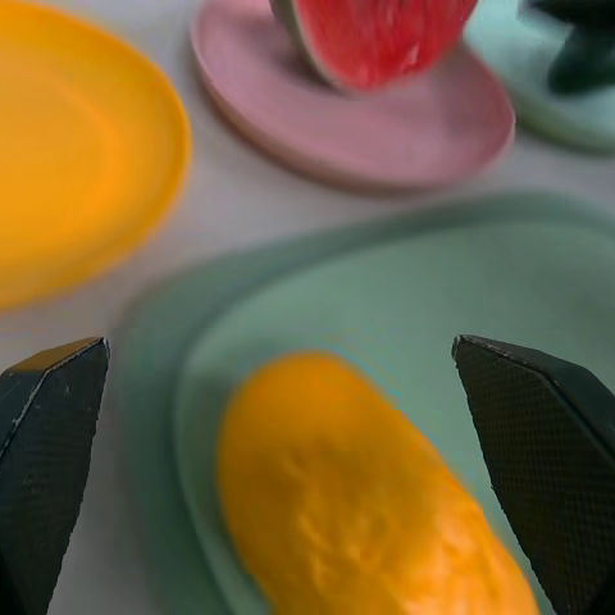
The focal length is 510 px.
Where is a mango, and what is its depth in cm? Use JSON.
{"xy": [372, 499], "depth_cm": 11.3}
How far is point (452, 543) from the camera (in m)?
0.11
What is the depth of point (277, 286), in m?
0.20
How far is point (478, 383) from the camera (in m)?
0.09
